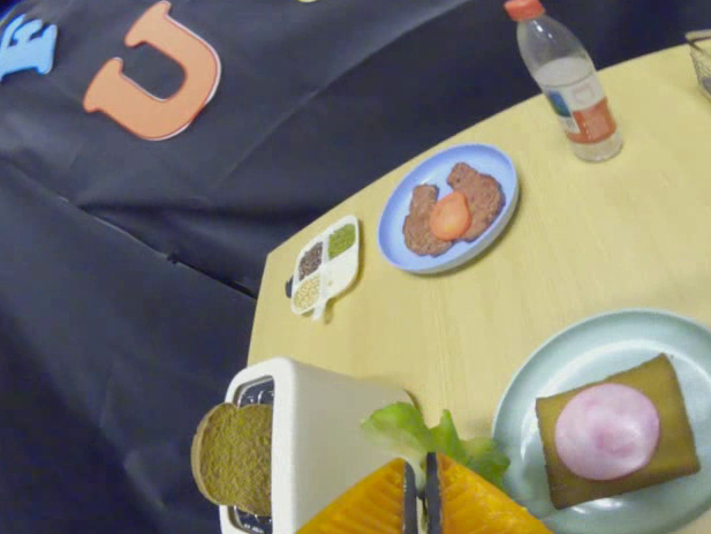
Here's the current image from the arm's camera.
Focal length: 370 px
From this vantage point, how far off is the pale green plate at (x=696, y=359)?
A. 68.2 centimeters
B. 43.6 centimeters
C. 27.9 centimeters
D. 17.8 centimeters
D

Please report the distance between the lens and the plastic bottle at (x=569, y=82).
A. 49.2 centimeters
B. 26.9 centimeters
B

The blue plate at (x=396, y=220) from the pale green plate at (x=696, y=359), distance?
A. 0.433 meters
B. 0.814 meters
A

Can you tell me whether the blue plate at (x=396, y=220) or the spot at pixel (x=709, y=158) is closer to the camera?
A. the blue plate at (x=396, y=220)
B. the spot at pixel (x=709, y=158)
B

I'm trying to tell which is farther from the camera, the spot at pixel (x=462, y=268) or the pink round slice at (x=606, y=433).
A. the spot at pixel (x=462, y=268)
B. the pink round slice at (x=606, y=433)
A

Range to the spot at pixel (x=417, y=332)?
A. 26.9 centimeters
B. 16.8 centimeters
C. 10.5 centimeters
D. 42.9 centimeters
D

